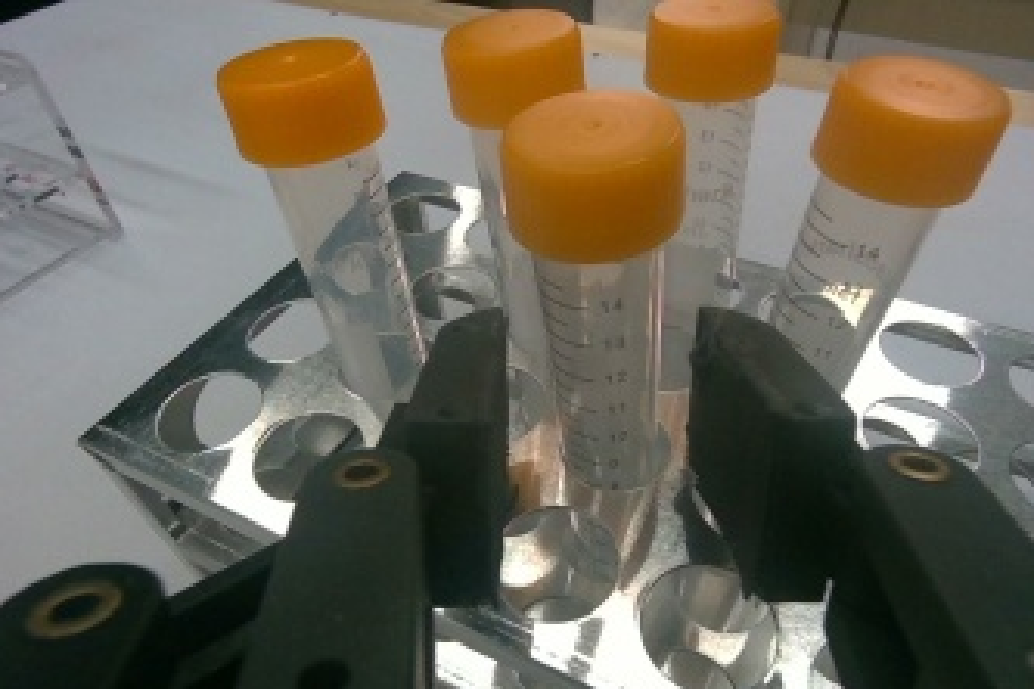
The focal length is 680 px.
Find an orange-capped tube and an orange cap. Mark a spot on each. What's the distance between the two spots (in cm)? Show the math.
Orange-capped tube: pixel (591, 144), depth ≈ 7.1 cm
Orange cap: pixel (299, 91), depth ≈ 8.7 cm
Offset across the image ≈ 3.9 cm
Depth offset = 8.7 − 7.1 = 1.6 cm
Straight-line distance = √(offset across the image² + depth offset²) = √(3.9² + 1.6²) = 4.2 cm
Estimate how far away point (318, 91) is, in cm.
8.8
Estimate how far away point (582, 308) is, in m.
0.080
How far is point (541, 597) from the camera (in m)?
0.097
